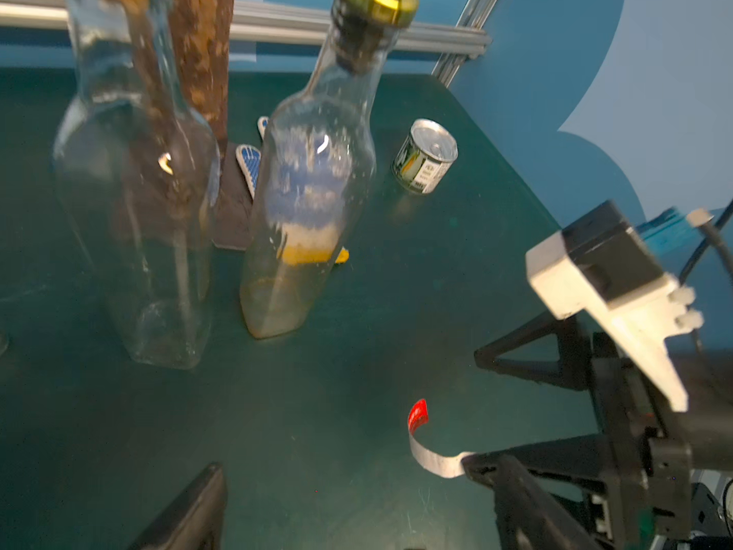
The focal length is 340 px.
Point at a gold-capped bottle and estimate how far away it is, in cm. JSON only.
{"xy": [314, 202], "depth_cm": 18.6}
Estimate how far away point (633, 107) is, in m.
0.510
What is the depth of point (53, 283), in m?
0.270
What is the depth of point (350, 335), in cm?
34.4
